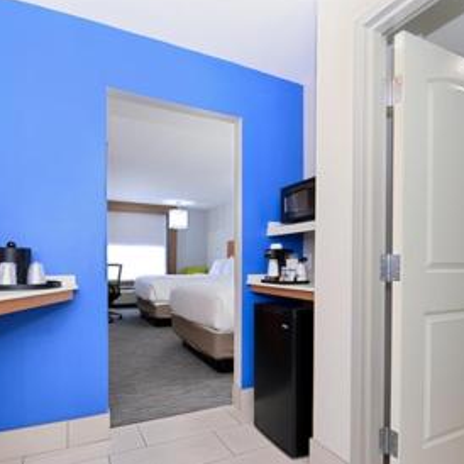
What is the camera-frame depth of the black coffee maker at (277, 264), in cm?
245.1
